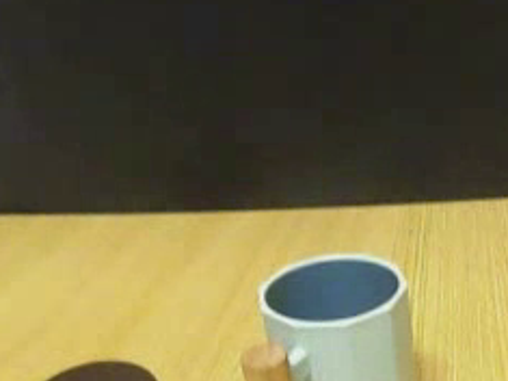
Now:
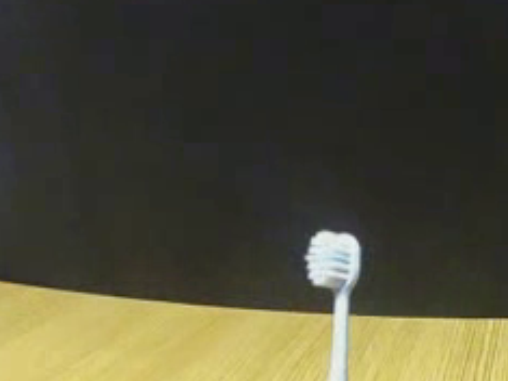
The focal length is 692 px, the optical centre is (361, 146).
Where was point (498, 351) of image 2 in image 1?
[432, 229]
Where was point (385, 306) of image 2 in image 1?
[339, 199]
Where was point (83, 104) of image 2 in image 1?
[81, 59]
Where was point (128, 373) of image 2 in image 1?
[150, 271]
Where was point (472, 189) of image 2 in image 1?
[402, 106]
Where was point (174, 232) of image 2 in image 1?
[164, 156]
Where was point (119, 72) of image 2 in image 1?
[113, 31]
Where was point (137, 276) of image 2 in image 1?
[133, 196]
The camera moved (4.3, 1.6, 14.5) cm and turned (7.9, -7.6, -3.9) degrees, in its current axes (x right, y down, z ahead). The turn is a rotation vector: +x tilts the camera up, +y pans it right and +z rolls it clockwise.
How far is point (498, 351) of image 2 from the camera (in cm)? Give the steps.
In image 1: (432, 229)
Lens distortion: too large to triangulate
Depth by eye ≈ 44.6 cm
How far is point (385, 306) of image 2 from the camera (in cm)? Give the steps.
In image 1: (339, 199)
Lens distortion: too large to triangulate
Depth by eye ≈ 52.5 cm
